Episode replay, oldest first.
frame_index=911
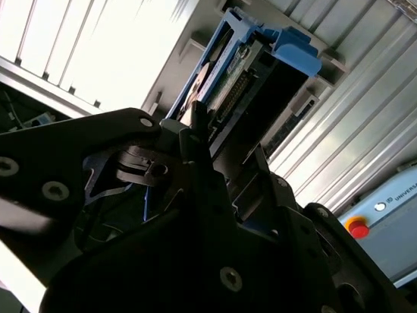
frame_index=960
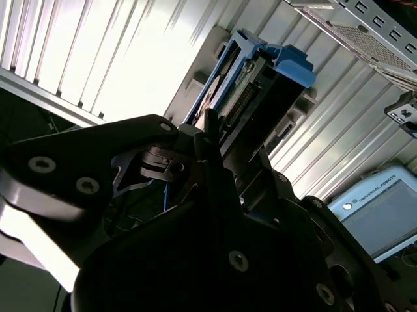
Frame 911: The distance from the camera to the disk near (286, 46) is 11.5cm.
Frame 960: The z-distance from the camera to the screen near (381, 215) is 54.0cm.
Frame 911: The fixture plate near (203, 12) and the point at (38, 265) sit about 37.5cm from each other.
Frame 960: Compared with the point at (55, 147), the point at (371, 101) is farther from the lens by 37.3cm.
